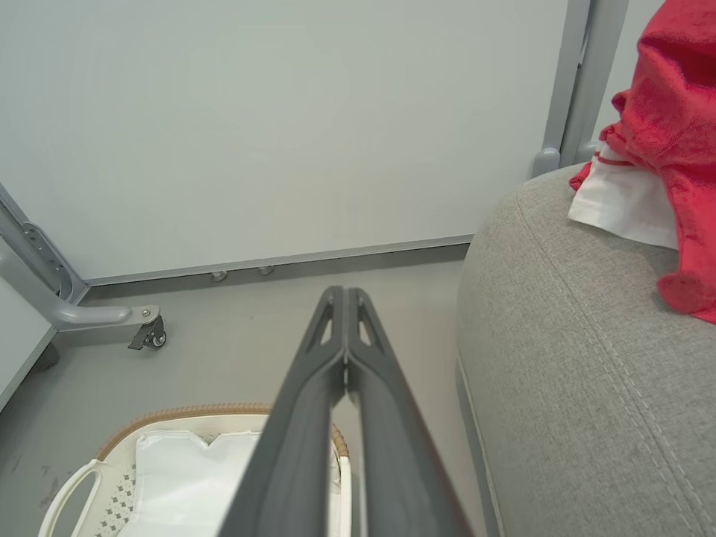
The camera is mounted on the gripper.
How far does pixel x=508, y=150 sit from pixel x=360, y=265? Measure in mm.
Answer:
They're about 364 mm apart.
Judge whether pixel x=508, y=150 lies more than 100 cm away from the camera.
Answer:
Nope
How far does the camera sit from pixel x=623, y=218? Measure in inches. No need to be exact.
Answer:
10 in or so.
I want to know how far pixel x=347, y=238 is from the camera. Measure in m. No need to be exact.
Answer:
0.72 m from the camera.
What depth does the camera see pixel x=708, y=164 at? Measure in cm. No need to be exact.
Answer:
Estimated at 20 cm.
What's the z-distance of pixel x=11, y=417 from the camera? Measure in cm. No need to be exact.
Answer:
About 62 cm from the camera.
